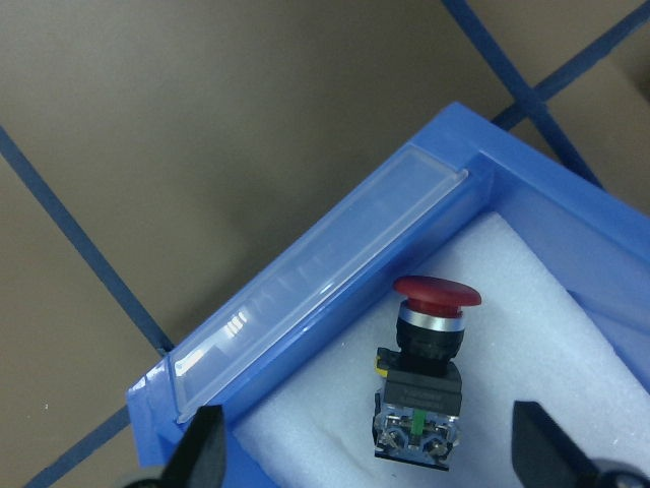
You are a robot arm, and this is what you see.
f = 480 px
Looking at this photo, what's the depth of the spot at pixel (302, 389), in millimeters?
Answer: 242 mm
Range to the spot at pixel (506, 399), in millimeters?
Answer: 240 mm
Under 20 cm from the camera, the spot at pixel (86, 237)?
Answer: No
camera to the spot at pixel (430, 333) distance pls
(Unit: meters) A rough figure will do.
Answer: 0.20 m
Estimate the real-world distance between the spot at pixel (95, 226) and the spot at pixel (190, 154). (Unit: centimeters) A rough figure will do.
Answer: 7 cm
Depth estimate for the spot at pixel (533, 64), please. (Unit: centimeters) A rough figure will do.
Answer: 25 cm
